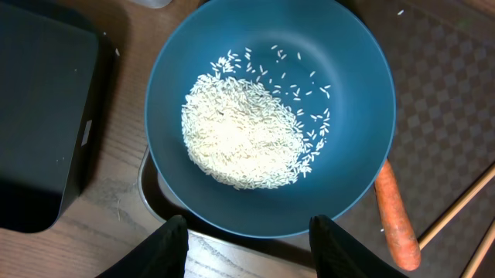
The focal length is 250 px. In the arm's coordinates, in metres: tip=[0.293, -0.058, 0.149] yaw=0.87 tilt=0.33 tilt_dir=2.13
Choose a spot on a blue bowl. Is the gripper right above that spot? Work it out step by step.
Blue bowl: at (313, 28)
Spot straight below the gripper: (232, 154)
Gap right in the picture ≈ 0.069 m
Gap up in the picture ≈ 0.112 m
Picture right, in the arm's axes = (cos(yaw), sin(yaw)) = (cos(0.87), sin(0.87)) = (0.645, 0.764)
Picture up, in the arm's axes = (-sin(yaw), cos(yaw)) = (-0.764, 0.645)
Move = gap right × picture right + gap up × picture up = 0.069 × (0.645, 0.764) + 0.112 × (-0.764, 0.645) = (-0.041, 0.125) m
New position = tip + move = (0.293, -0.058) + (-0.041, 0.125) = (0.252, 0.067) m
Distance to move = √((-0.041)² + 0.125²) = 0.132 m
Lined up (within 0.02 m)? 0.132 ≥ 0.02, so no
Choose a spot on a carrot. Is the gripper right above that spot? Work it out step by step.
Carrot: at (399, 232)
Spot straight below the gripper: (232, 154)
Gap right in the picture ≈ 0.167 m
Gap up in the picture ≈ -0.080 m
Picture right, in the arm's axes = (cos(yaw), sin(yaw)) = (cos(0.87), sin(0.87)) = (0.645, 0.764)
Picture up, in the arm's axes = (-sin(yaw), cos(yaw)) = (-0.764, 0.645)
Move = gap right × picture right + gap up × picture up = 0.167 × (0.645, 0.764) + (-0.080) × (-0.764, 0.645) = (0.169, 0.076) m
New position = tip + move = (0.293, -0.058) + (0.169, 0.076) = (0.462, 0.018) m
Distance to move = √(0.169² + 0.076²) = 0.185 m
Lined up (within 0.02 m)? 0.185 ≥ 0.02, so no
